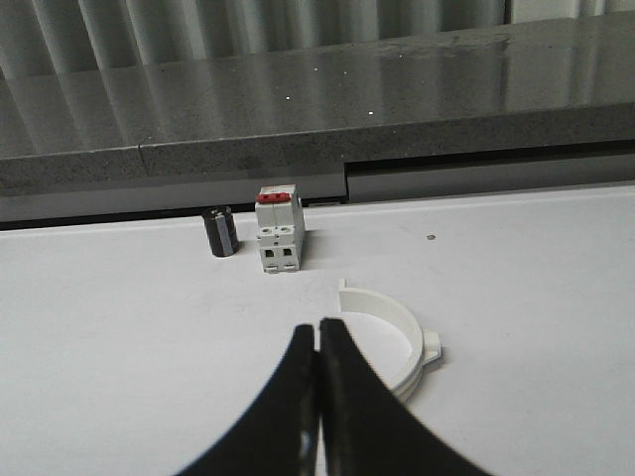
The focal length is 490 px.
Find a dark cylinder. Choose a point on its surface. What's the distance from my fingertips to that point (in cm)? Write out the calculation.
Where the fingertips would meet: at (326, 360), depth: about 11.7 cm
Dark cylinder: at (219, 218), depth: about 48.8 cm
Forward = object depth - fingertip depth = 48.8 - 11.7 = 37.1 cm
Right of the fingertips: about -9.7 cm
Down from the fingertips: about -4.0 cm
Straight-line distance = sqrt(forward^2 + right^2 + down^2) = sqrt(37.1^2 + (-9.7)^2 + (-4.0)^2) = 38.6 cm
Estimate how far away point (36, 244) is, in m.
0.580
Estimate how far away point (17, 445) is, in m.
0.324
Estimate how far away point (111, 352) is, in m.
0.395
